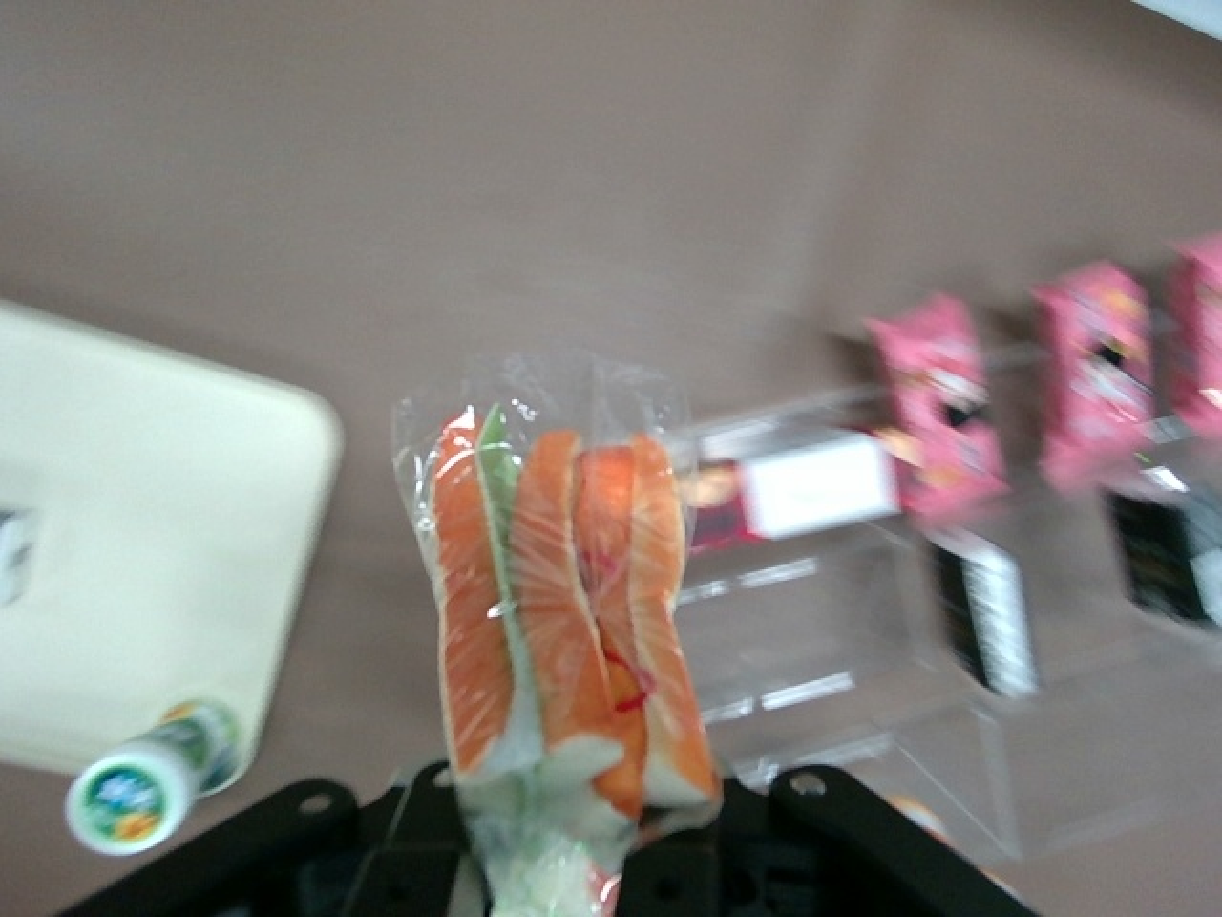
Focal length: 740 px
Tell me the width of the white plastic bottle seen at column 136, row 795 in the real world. around 5.2 cm
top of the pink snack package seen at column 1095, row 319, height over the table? around 6.9 cm
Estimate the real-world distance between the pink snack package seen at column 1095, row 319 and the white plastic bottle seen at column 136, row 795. around 61.8 cm
